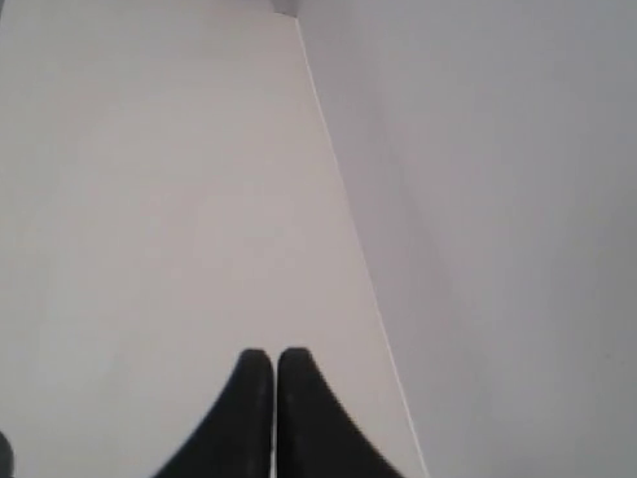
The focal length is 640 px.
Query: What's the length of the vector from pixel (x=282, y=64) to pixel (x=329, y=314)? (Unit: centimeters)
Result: 45.6 cm
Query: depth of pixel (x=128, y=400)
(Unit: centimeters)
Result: 59.7 cm
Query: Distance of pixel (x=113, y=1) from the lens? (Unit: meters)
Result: 0.932 m
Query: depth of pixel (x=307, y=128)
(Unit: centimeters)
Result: 94.6 cm
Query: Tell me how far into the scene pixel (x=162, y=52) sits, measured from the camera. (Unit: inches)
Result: 35.9 in
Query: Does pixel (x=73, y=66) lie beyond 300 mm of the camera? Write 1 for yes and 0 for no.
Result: 1
